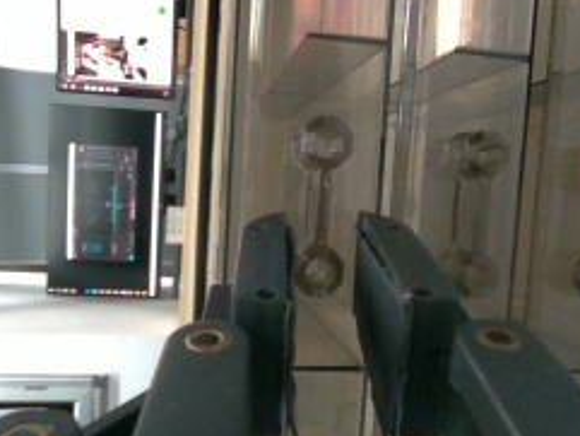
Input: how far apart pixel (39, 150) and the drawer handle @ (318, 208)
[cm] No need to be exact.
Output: about 184 cm
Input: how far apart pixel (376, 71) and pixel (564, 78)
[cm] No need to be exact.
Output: about 5 cm
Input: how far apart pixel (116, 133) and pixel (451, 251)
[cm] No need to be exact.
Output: about 163 cm
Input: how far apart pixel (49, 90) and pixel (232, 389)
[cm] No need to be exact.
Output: about 186 cm
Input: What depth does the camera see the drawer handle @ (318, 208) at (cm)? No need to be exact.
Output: about 10 cm
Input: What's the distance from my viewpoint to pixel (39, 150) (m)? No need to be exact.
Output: about 1.72 m
